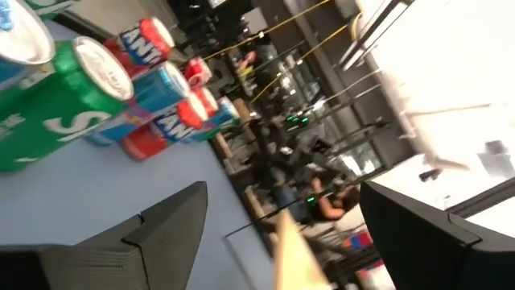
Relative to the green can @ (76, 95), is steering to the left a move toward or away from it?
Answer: toward
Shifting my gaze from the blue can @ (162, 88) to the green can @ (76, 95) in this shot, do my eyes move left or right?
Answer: left
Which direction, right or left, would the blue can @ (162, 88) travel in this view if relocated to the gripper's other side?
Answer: right
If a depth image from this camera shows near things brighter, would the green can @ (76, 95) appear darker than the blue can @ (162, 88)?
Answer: no
